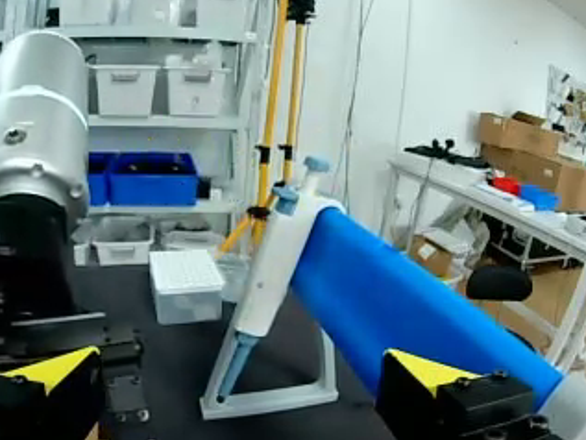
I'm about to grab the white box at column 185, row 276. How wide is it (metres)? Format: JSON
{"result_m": 0.108}
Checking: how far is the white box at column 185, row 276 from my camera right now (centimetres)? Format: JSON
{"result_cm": 59.4}
